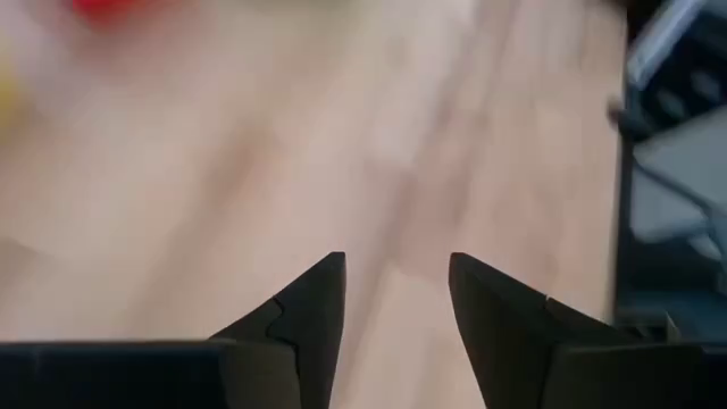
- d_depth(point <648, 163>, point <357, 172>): 97mm
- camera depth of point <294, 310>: 71mm
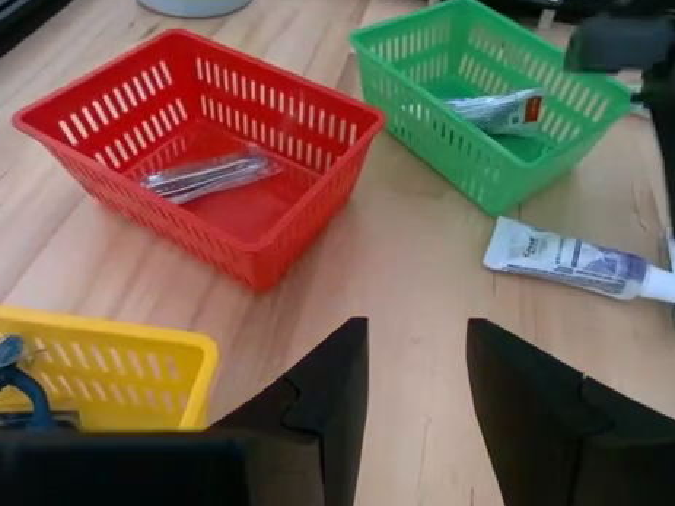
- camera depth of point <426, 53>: 343mm
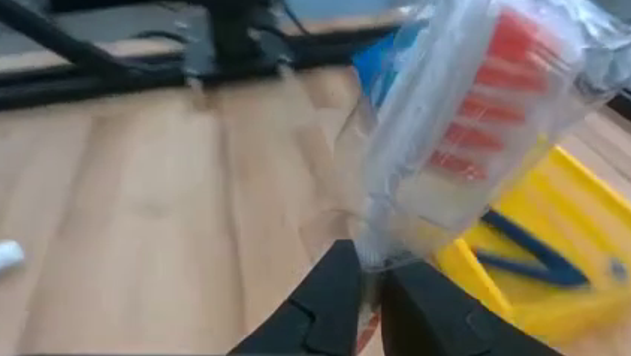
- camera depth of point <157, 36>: 701mm
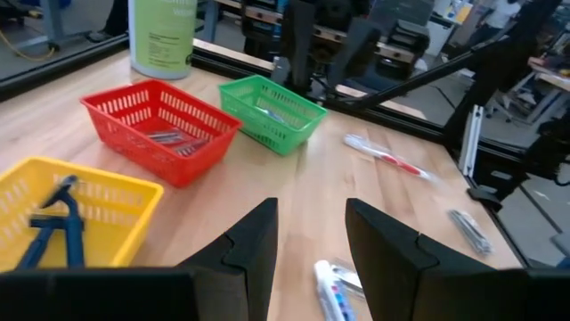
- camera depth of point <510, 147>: 709mm
